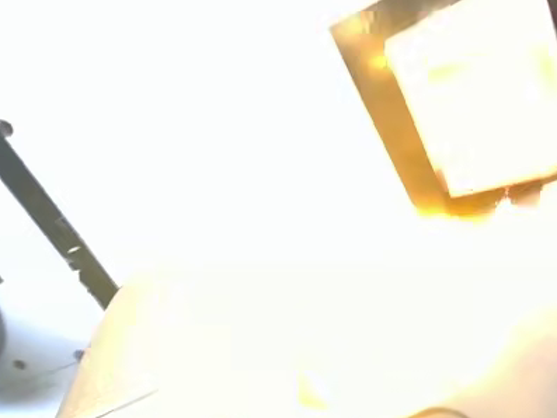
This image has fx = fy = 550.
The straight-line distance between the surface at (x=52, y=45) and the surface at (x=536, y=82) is 0.215 m.
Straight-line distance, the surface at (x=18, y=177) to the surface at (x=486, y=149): 0.237 m.
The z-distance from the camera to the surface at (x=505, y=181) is 0.246 m.
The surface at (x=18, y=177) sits 0.297 m from the camera.
